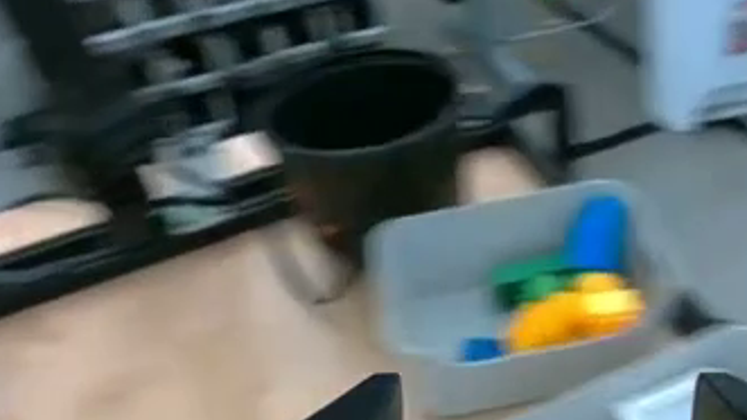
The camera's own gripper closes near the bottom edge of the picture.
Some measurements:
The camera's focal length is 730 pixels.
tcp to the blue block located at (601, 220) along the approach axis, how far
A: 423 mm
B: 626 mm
A
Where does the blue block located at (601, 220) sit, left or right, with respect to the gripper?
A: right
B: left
A
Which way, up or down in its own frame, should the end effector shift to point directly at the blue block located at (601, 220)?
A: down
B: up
A
